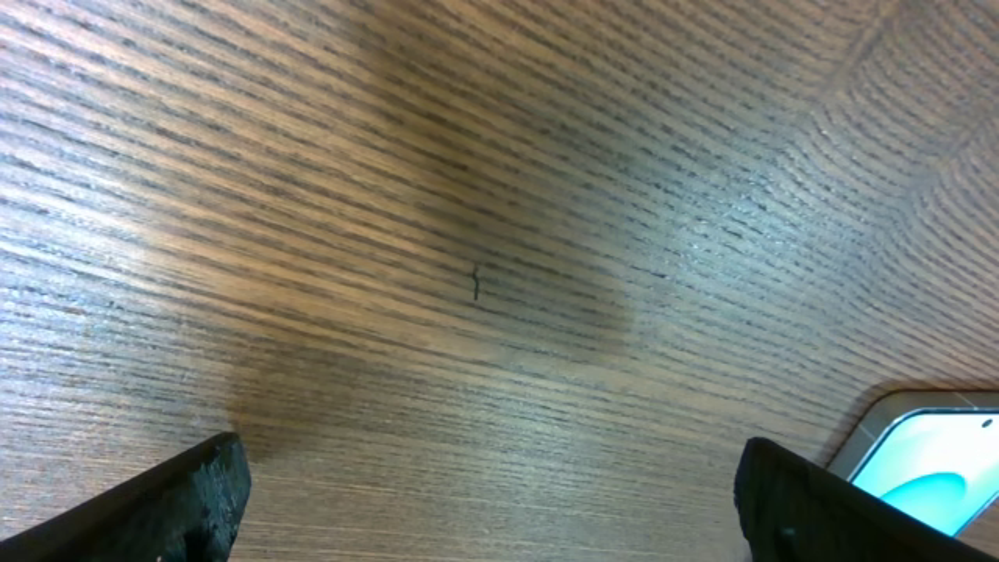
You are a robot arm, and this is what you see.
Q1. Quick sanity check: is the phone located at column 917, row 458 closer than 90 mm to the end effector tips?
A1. No

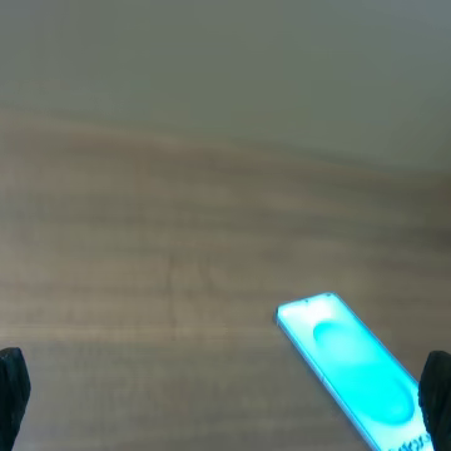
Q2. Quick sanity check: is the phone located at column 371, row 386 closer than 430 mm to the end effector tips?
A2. Yes

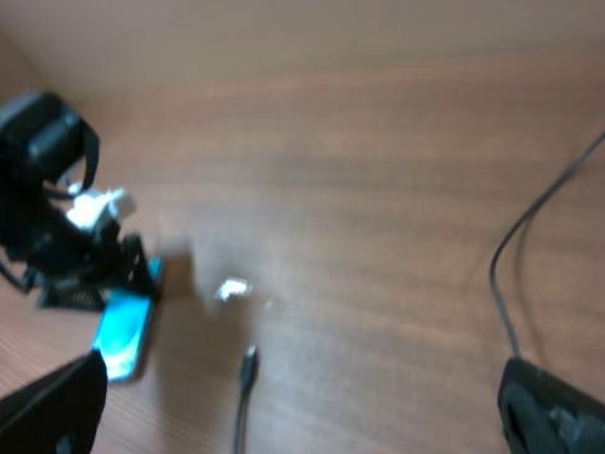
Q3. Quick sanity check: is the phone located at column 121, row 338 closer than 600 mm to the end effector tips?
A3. Yes

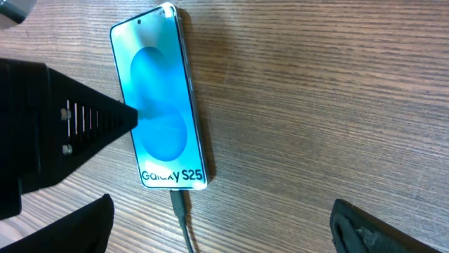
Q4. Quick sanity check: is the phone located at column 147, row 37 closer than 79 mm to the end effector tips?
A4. No

